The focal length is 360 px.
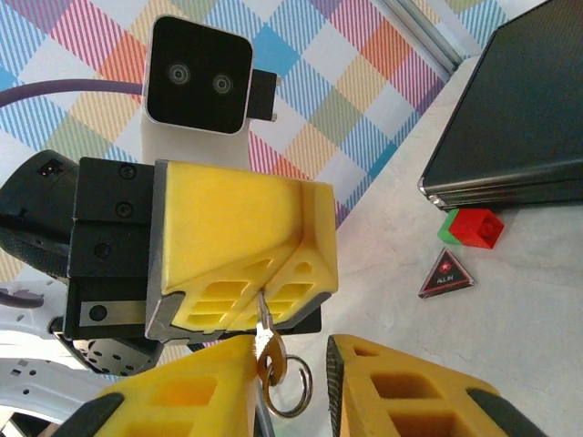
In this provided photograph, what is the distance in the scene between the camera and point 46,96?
59.3cm

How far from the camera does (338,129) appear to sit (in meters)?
0.748

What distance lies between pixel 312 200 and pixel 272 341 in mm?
35

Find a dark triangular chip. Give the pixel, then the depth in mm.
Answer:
[446,276], 404 mm

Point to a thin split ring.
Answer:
(293, 393)

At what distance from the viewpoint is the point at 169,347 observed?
0.751m

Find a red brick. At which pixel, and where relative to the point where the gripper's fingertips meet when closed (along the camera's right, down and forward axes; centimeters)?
[480,227], offset (20.5, -2.7, 28.7)

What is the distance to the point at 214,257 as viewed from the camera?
8.1cm

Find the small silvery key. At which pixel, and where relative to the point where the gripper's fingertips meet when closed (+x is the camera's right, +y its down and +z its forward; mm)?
[271, 344], offset (-5, -5, -7)

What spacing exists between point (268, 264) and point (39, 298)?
27.6 centimetres

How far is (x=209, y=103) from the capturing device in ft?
0.503

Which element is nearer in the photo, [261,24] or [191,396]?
[191,396]

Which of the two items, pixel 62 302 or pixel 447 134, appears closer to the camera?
pixel 62 302

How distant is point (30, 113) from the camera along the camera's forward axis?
0.591 meters

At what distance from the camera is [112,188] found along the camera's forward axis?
13.3cm

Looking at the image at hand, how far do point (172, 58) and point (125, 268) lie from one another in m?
0.086

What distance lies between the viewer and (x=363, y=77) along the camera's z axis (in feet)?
2.423

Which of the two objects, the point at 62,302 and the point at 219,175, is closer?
the point at 219,175

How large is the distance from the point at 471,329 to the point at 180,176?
0.356 m

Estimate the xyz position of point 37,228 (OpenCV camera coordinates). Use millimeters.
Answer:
(-131, 5, 186)

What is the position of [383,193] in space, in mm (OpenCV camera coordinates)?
(174, -47, 644)
